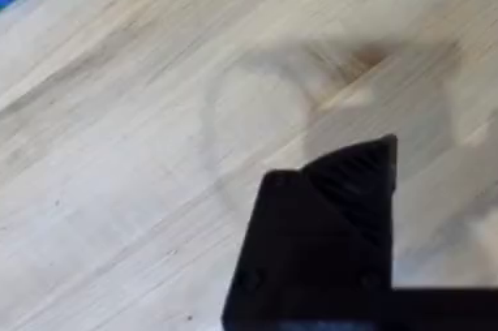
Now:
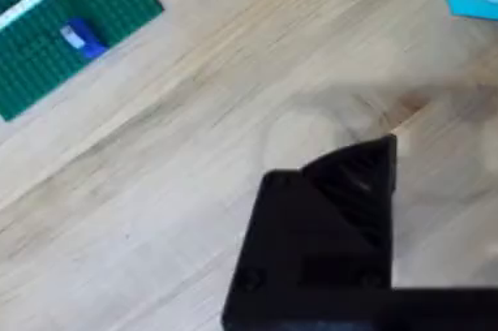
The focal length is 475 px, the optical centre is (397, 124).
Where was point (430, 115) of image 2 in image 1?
[388, 70]
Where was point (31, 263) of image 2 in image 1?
out of view
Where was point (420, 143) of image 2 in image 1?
[377, 100]
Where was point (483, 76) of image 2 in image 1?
[442, 29]
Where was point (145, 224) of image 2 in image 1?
[77, 190]
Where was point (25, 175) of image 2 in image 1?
out of view
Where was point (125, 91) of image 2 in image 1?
[46, 43]
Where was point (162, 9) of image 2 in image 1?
out of view
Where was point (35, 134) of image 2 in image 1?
out of view
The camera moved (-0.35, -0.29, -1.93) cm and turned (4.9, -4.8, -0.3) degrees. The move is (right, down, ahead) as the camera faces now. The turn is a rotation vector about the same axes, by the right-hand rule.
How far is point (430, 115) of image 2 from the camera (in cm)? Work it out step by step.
Same point in image 1: (388, 70)
Lens distortion: small
Corrected for the turn = (388, 70) rotated by (-4.9, 4.8, 0.3) degrees = (428, 111)
Parallax in y = 111 − 115 = -4 px, too small to triangulate
Depth by eye ≈ 40.5 cm
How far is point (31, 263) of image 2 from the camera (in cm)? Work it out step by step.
Same point in image 1: out of view, so can't triangulate
Depth by eye ≈ 39.5 cm
